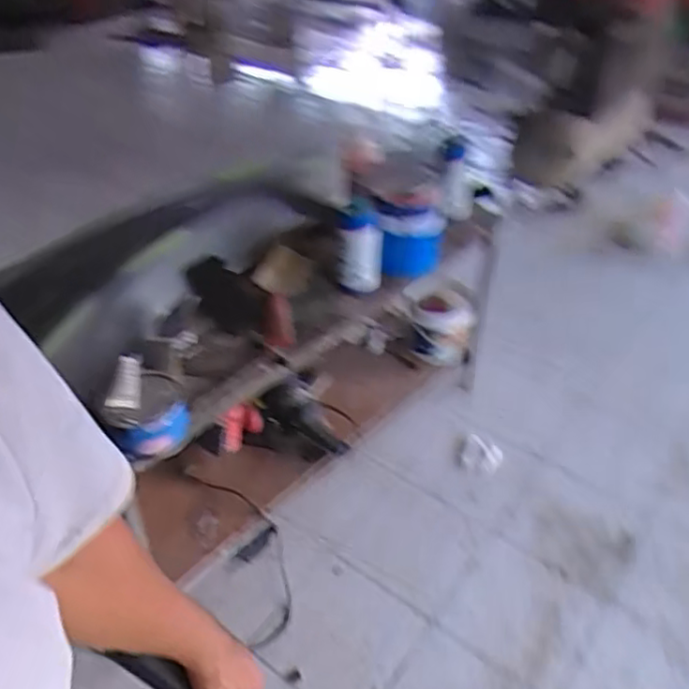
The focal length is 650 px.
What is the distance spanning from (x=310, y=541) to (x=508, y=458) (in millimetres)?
607

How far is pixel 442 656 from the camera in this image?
1.41 metres

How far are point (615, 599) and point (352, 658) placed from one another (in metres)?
0.62

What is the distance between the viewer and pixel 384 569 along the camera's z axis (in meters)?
1.55

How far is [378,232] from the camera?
4.497ft

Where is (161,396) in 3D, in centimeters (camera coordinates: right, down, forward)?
(-29.3, 8.2, 104.8)

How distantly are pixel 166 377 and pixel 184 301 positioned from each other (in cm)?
23.8

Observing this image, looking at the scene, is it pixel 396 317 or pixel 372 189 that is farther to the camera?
pixel 396 317

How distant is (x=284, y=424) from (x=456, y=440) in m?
0.50

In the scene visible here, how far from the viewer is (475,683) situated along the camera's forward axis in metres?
1.37

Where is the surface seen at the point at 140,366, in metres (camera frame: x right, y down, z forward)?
(-0.343, 0.036, 1.099)

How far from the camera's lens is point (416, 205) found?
132.4 centimetres

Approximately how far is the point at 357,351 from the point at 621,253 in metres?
1.41

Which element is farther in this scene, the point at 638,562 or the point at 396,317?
the point at 396,317

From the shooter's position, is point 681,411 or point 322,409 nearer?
point 322,409

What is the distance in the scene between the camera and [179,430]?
1060 millimetres

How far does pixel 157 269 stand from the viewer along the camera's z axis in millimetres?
1286

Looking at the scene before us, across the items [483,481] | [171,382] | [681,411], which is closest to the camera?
[171,382]

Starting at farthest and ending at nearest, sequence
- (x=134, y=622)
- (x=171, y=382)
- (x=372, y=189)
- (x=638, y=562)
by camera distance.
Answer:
(x=638, y=562)
(x=372, y=189)
(x=171, y=382)
(x=134, y=622)

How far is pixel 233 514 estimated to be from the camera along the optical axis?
59.75 inches

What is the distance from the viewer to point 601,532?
163.7 cm

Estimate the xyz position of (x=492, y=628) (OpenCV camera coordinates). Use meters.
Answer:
(0.331, 0.635, 1.452)

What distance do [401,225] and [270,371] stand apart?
418 mm
